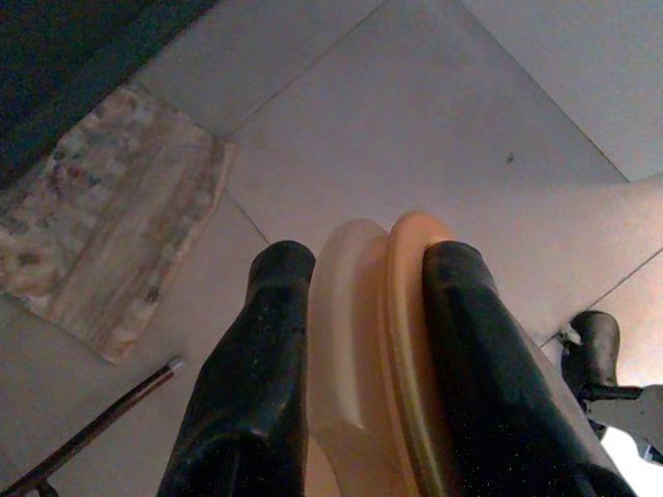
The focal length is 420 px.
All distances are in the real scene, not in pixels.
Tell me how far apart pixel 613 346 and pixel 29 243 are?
821 millimetres

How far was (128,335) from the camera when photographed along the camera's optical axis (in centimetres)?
60.9

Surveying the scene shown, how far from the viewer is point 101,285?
61.1 cm

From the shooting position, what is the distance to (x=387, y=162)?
0.598 metres

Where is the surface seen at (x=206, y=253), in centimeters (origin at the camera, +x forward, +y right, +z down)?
(61.3, -18.6, 0.9)

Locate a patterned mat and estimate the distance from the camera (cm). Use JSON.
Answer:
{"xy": [115, 237], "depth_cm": 61.3}

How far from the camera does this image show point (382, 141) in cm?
60.4

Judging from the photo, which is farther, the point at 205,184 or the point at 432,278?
the point at 205,184

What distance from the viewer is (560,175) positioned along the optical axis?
568 millimetres

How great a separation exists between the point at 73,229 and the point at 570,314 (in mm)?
707

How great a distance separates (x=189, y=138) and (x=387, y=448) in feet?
2.095

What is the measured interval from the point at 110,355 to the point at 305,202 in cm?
35.9

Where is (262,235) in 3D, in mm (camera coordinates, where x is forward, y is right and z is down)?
(611, -104, -17)

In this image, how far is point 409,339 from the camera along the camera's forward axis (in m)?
0.068

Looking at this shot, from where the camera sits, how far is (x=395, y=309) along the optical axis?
0.234ft

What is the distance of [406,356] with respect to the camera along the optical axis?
6.6cm

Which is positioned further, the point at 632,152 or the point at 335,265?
the point at 632,152
